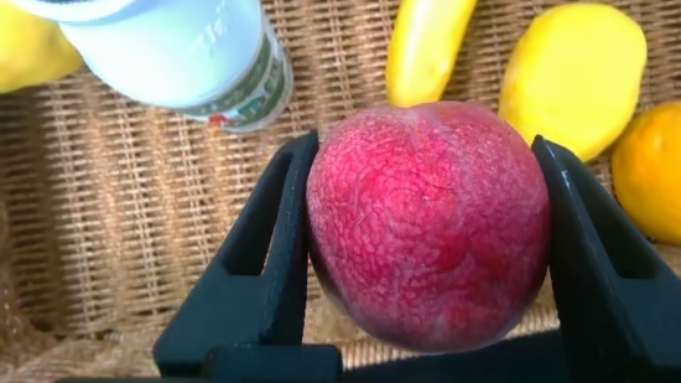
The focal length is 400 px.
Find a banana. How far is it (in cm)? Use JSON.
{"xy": [440, 17], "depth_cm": 18.9}
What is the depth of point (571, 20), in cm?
17.3
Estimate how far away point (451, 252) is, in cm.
8.6
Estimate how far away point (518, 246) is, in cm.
9.2
